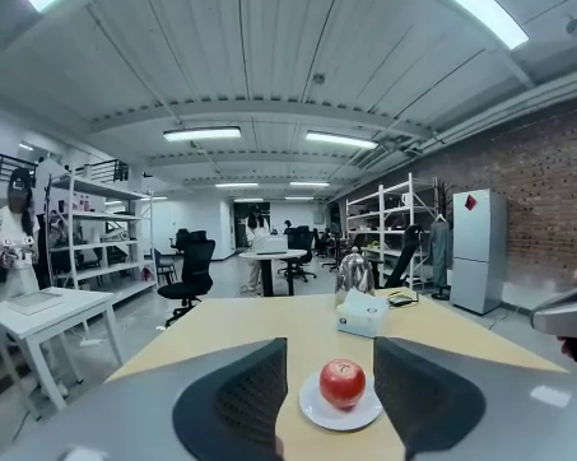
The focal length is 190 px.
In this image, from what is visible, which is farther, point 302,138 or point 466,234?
point 302,138

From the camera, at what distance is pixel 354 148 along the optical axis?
3.889 metres

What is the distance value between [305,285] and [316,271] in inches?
44.91

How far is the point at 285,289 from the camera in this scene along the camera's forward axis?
3420mm

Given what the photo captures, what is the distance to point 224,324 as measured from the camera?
1.998 feet

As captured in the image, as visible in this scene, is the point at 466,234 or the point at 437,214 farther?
the point at 437,214

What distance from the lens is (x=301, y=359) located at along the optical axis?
39.4 centimetres

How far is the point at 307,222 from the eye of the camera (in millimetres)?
5635

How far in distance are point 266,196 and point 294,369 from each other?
17.402 ft

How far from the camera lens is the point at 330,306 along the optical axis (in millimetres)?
703

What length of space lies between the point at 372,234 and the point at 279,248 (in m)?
2.932

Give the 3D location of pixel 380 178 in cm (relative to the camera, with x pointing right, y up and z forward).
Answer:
(237.7, 141.9, 466.2)

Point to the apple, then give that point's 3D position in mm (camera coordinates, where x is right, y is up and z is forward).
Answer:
(344, 382), at (75, -227, 228)

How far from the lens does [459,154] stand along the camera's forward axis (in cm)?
222.9

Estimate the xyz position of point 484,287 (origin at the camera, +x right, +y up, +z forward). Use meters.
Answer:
(2.178, -0.614, 1.419)

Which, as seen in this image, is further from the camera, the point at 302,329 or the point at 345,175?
the point at 345,175

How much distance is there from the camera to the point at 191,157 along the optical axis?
415.4 cm

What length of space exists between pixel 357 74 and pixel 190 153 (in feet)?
12.184
